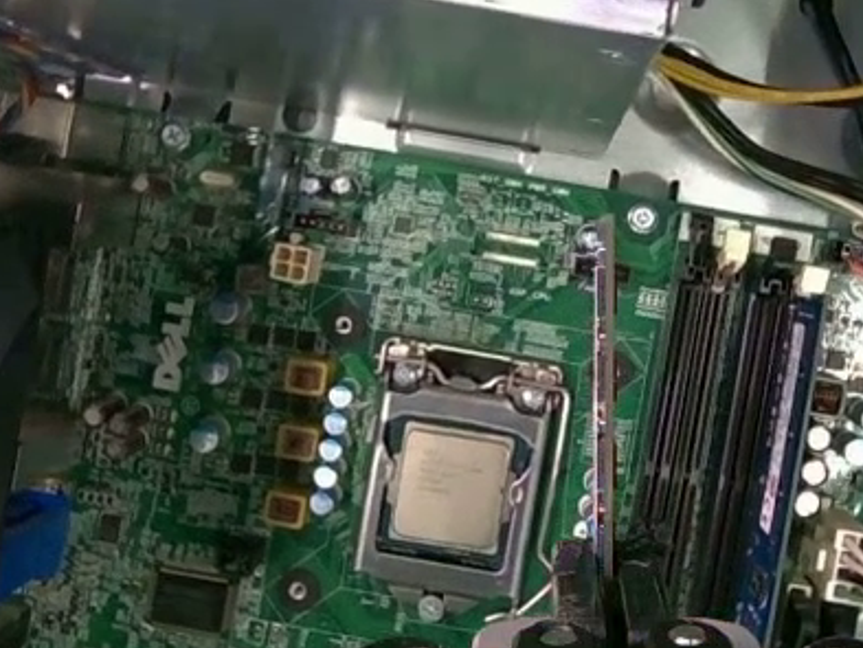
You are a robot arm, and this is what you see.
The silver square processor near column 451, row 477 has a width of 2.9 cm.
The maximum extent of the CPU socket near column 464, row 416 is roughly 6.7 cm.
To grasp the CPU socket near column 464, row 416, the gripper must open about 4.7 cm.
